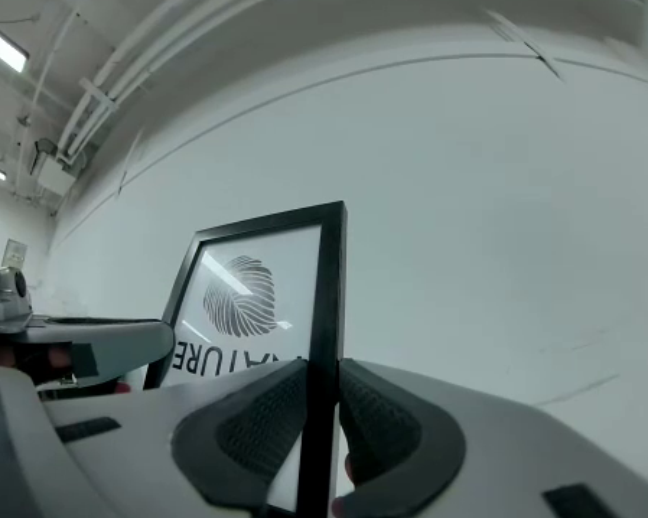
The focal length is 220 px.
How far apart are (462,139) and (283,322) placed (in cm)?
66.1

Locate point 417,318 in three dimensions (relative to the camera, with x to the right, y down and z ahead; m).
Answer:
(0.197, 0.125, 0.430)

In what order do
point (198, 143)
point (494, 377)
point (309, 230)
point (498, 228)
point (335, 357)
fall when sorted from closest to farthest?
point (335, 357) < point (309, 230) < point (494, 377) < point (498, 228) < point (198, 143)

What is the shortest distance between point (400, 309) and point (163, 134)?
1.833 meters

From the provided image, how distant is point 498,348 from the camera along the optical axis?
356 mm

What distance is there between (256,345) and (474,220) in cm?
51.7

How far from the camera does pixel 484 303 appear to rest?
15.34 inches

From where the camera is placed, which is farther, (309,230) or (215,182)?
(215,182)

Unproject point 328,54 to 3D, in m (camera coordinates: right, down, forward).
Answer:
(0.025, -1.012, 0.828)

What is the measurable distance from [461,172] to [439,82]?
0.401 m

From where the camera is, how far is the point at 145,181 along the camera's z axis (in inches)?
42.97

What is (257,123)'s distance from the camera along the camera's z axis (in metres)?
0.806

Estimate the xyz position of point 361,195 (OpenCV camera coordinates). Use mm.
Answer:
(99, -166, 551)

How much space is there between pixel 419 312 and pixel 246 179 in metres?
0.685

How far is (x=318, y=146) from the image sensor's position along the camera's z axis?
0.650m

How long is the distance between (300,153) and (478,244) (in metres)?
0.577

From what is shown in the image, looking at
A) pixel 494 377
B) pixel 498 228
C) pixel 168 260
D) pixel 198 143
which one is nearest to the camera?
pixel 494 377

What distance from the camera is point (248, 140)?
0.788 meters

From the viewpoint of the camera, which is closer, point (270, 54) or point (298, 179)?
point (298, 179)

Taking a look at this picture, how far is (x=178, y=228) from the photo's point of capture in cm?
79.6

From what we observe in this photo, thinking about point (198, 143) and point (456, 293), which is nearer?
point (456, 293)

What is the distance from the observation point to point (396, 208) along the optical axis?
0.509 metres

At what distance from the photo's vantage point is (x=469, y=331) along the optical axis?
38.7 cm
